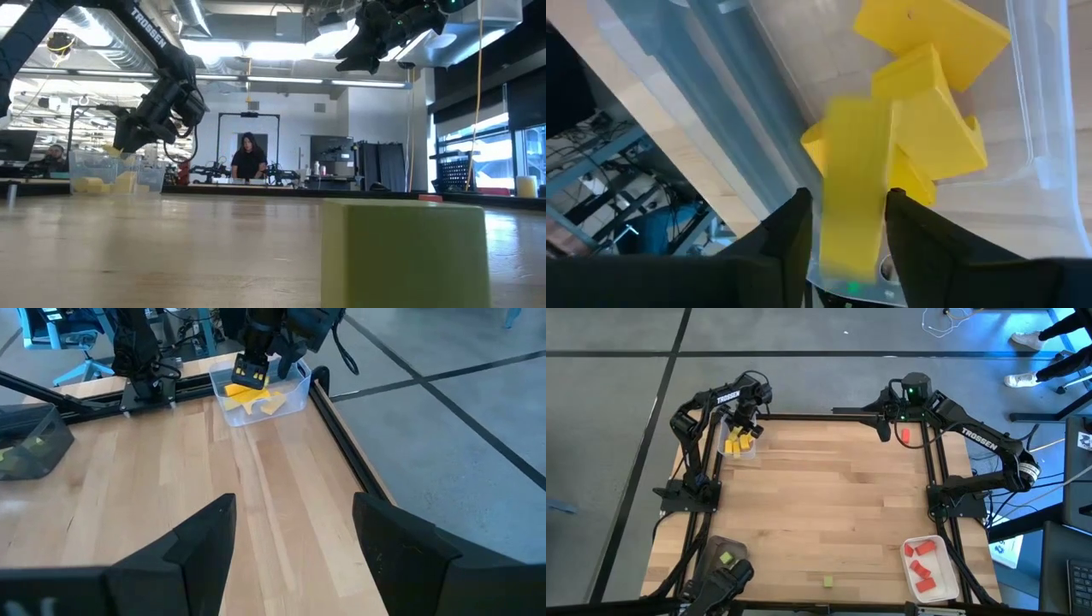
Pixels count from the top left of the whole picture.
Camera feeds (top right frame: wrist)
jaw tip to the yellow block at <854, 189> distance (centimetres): 1.0
